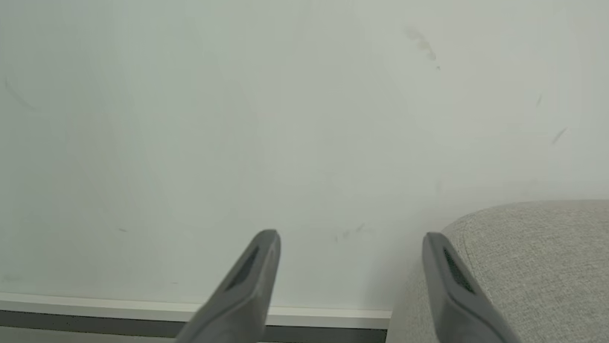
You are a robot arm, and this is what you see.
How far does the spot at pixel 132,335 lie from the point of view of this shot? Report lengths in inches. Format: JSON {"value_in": 21.7}
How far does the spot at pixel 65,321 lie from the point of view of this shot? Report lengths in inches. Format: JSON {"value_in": 22.1}
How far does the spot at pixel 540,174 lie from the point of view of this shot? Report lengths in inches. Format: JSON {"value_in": 15.0}
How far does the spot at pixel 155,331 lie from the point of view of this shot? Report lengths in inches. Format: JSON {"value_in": 21.6}
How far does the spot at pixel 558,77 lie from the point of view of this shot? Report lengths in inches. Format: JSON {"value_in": 13.3}
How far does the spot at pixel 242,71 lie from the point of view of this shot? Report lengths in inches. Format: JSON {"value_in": 15.0}
